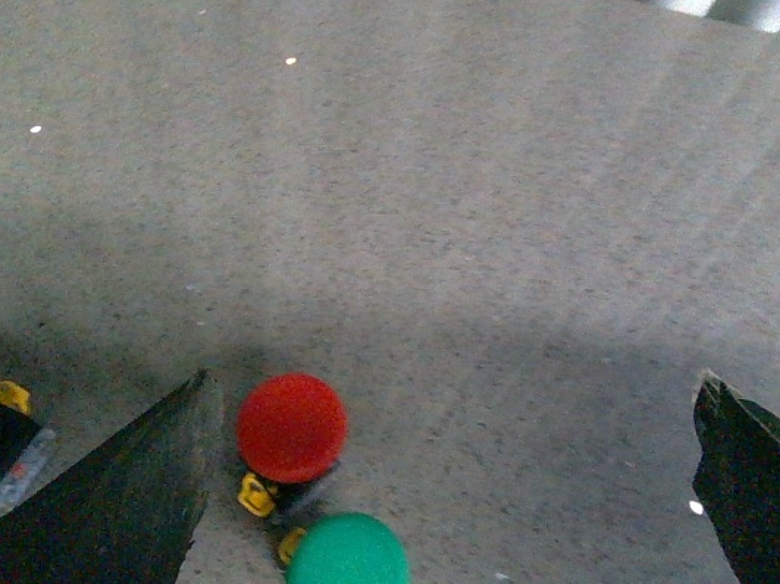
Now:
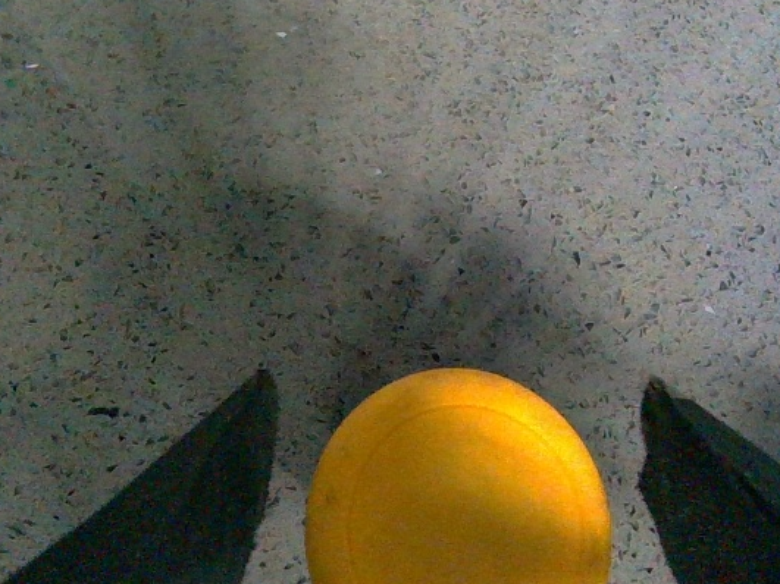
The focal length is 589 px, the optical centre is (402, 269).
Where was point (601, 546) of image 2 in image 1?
moved
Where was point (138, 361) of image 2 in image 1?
out of view
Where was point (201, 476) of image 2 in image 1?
on the gripper
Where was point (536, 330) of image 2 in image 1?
[84, 356]
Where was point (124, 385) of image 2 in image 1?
out of view
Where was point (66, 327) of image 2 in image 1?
out of view
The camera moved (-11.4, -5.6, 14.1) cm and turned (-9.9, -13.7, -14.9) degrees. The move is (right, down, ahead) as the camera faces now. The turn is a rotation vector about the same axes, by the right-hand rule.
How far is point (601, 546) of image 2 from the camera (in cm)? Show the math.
In image 1: it moved, so can't triangulate
Estimated depth ≈ 7.1 cm
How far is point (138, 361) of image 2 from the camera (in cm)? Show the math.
In image 1: out of view, so can't triangulate
Estimated depth ≈ 14.2 cm
